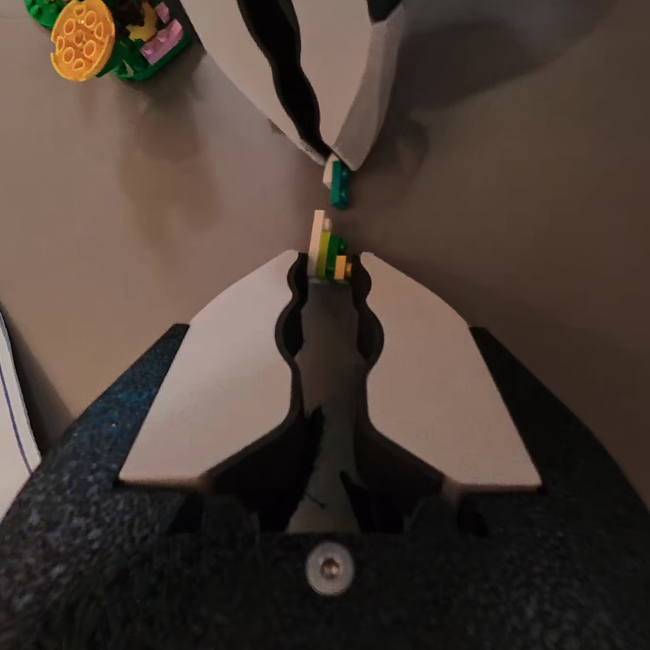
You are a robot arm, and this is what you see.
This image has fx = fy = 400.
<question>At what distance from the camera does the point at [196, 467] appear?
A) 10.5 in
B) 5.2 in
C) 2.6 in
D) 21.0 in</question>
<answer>C) 2.6 in</answer>
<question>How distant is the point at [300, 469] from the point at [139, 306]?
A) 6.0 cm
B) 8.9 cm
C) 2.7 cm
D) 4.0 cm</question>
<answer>B) 8.9 cm</answer>
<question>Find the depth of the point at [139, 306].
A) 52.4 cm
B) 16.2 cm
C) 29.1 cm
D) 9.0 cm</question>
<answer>B) 16.2 cm</answer>
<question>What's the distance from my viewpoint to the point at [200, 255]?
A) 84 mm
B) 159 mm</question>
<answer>B) 159 mm</answer>
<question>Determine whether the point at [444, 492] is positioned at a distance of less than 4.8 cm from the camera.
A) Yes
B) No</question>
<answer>B) No</answer>
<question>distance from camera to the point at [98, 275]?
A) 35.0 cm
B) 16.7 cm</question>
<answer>B) 16.7 cm</answer>
